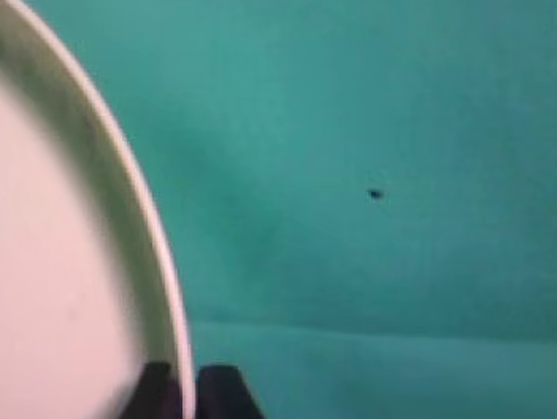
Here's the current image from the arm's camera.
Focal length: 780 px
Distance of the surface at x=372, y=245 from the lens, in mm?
233 millimetres
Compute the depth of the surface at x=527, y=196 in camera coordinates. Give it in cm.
24.2 centimetres
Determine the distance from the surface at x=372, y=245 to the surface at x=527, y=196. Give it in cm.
4.9 centimetres
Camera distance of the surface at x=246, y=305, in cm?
22.6 centimetres
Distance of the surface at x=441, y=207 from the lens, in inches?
9.3 inches
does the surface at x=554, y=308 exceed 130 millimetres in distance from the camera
yes
